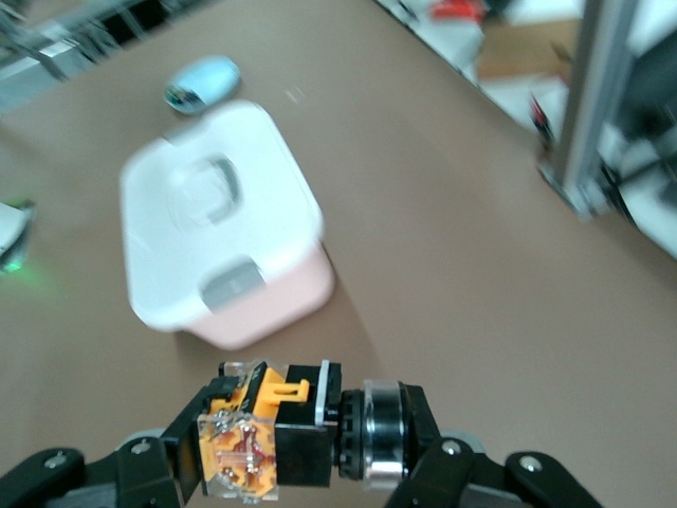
**Let me know whether the point at column 279, row 85 is farther from the camera than 1200 mm.**
no

**Let me know whether the point at column 308, row 411 is farther from the camera than 200 mm.**
no

**Let me know whether the point at column 397, row 91 is farther from the camera than 2000 mm.**
no

**Let me know whether the point at column 499, row 478 is farther from the camera than 60 mm.**
yes

**Let me know whether the point at column 494, row 152 is farther from the camera than 1000 mm.**
no

